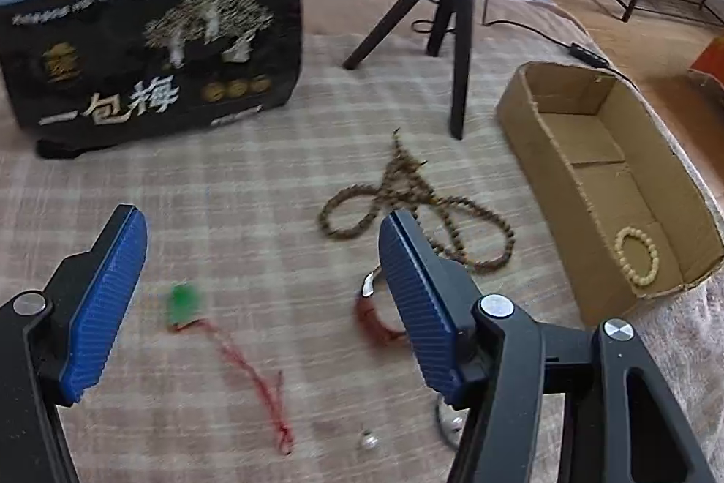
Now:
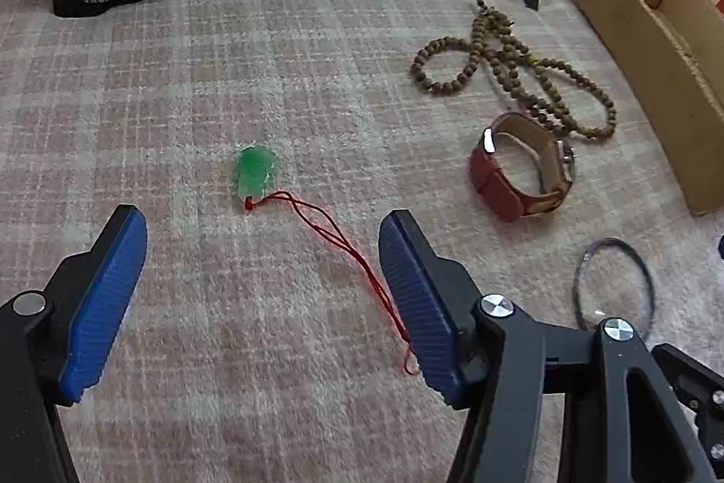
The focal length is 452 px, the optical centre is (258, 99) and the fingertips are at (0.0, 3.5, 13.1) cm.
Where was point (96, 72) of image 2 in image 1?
[70, 215]
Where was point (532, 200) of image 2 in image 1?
[397, 334]
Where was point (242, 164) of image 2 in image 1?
[173, 297]
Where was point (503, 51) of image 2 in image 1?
[408, 194]
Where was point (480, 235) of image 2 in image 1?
[357, 356]
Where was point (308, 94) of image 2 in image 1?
[230, 241]
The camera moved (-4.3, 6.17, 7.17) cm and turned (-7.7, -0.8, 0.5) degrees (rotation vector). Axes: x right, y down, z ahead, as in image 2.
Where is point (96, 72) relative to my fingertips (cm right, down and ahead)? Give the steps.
Same point in image 1: (70, 215)
Lens distortion: too large to triangulate
Estimated depth ≈ 25.0 cm
Right of the camera ≈ -9.4 cm
Down from the camera ≈ -1.6 cm
From the fingertips = (right, down, depth) - fingertips = (-9.4, -1.6, 25.0) - (0.0, 3.5, 13.1) = (-9.4, -5.1, 11.9) cm
Between the fingers? no
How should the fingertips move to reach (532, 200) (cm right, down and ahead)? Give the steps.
Same point in image 1: (397, 334)
Lens distortion: too large to triangulate
Estimated depth ≈ 18.9 cm
Right of the camera ≈ 13.5 cm
Down from the camera ≈ 5.0 cm
From the fingertips = (right, down, depth) - fingertips = (13.5, 5.0, 18.9) - (0.0, 3.5, 13.1) = (13.5, 1.5, 5.8) cm
Between the fingers? no
